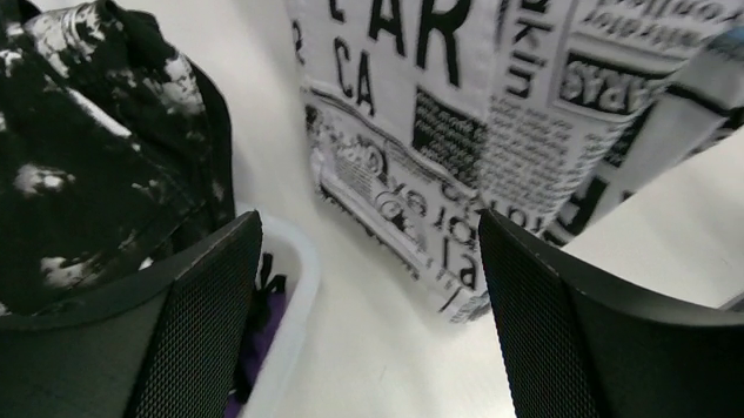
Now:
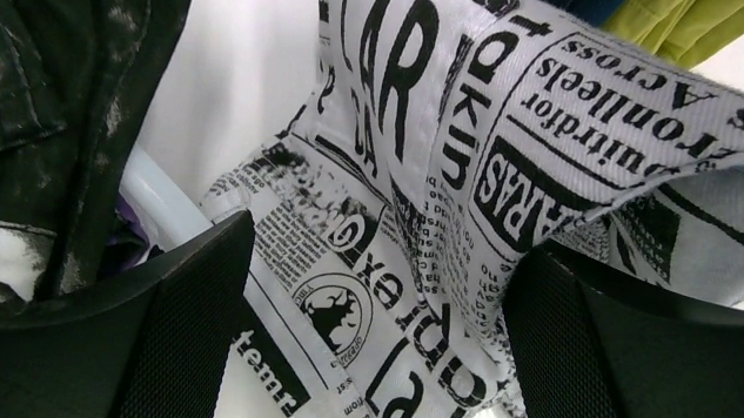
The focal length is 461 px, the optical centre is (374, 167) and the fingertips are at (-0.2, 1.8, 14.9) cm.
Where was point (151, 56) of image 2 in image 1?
[221, 150]
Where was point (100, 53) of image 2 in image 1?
[196, 160]
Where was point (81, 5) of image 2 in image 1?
[178, 138]
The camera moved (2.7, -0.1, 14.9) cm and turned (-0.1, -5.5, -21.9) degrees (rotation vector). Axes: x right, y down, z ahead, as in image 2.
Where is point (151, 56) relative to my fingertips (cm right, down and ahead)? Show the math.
Same point in image 1: (221, 150)
Lens distortion: small
Corrected for the turn = (221, 150) rotated by (0.1, 5.5, 21.9) degrees = (285, 103)
Disparity in x = 285 - 151 = 134 px
Pixels from centre = 285 - 374 = -89 px
Depth = (focal length * move right - pixels from centre * move ahead) / disparity = (461 * 2.7 - (-89) * 14.9) / 134 = (1244.7 - (-1326.1)) / 134 = 2570.8 / 134 = 19.2 cm
Right of the camera = (x - centre x) * depth / focal length = (151 - 374) * 19.2 / 461 = -9.3 cm
Down from the camera = (y - centre y) * depth / focal length = (56 - 167) * 19.2 / 461 = -4.6 cm
From the fingertips = (right, down, depth) - fingertips = (-9.3, -4.6, 19.2) - (-0.2, 1.8, 14.9) = (-9.1, -6.4, 4.3) cm
Would closing now pinch that exact spot? no
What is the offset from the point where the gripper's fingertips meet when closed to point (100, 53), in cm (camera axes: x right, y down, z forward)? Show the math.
Same point in image 1: (196, 160)
Lens distortion: small
Corrected for the turn = (196, 160) rotated by (0.1, 5.5, 21.9) degrees = (259, 104)
Disparity in x = 259 - 100 = 159 px
Pixels from centre = 259 - 374 = -115 px
Depth = (focal length * move right - pixels from centre * move ahead) / disparity = (461 * 2.7 - (-115) * 14.9) / 159 = (1244.7 - (-1713.5)) / 159 = 2958.2 / 159 = 18.6 cm
Right of the camera ≈ -11.2 cm
Down from the camera ≈ -4.7 cm
From the fingertips = (right, down, depth) - fingertips = (-11.2, -4.7, 18.6) - (-0.2, 1.8, 14.9) = (-11.0, -6.5, 3.7) cm
Would closing now pinch that exact spot? no
